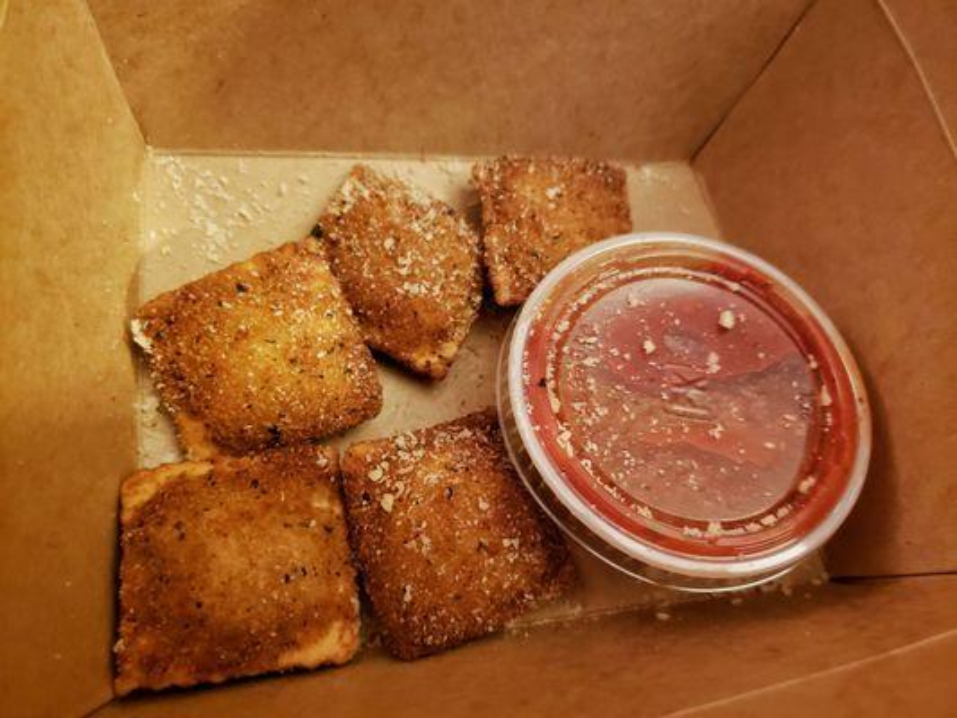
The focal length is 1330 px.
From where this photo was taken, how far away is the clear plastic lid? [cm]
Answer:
27.2
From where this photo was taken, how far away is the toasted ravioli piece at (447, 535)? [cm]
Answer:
26.5
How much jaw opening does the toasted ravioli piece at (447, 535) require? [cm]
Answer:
4.3
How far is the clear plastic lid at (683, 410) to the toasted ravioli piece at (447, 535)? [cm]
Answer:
5.5
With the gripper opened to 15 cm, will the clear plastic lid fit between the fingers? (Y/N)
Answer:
Y
